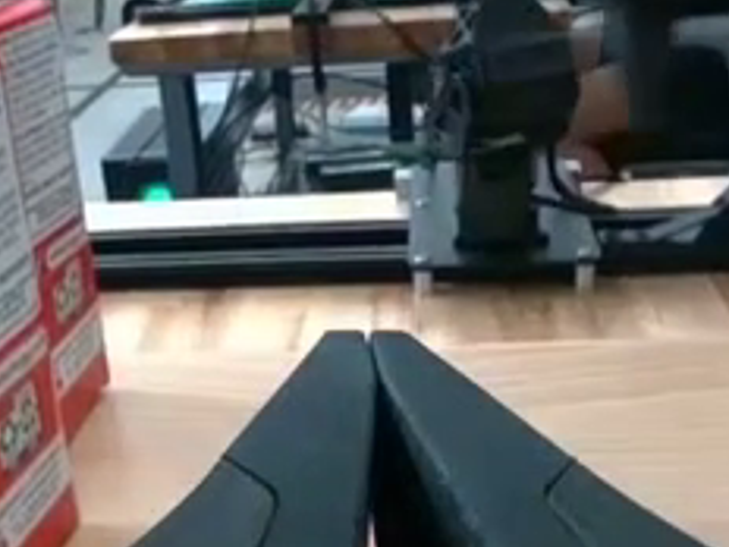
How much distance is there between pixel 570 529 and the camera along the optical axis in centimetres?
6.7

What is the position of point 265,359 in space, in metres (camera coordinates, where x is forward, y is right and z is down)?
(0.320, -0.032, 0.027)

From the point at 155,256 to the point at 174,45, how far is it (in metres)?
1.059

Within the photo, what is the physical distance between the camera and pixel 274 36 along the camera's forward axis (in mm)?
1719

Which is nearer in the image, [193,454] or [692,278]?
[193,454]

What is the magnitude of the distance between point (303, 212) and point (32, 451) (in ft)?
2.053

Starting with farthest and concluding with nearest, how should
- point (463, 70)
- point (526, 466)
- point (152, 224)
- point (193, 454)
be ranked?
point (152, 224) → point (463, 70) → point (193, 454) → point (526, 466)

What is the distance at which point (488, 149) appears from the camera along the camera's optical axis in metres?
0.678

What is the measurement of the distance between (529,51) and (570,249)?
0.139 meters

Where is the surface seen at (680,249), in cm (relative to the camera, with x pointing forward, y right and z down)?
(70.1, 20.9, -1.7)

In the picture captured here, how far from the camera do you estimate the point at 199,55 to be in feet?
5.719

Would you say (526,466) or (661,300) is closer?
(526,466)

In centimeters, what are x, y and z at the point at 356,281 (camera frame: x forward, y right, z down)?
(72.5, -0.7, 0.5)

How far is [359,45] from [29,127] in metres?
1.481

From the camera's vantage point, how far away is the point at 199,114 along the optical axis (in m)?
2.064

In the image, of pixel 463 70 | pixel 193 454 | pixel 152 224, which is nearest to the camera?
pixel 193 454

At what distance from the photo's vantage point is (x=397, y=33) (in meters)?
1.664

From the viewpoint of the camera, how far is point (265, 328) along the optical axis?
26.44 inches

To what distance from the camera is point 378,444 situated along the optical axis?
85 mm

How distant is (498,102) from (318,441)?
590 millimetres

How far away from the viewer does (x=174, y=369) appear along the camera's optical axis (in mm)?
315
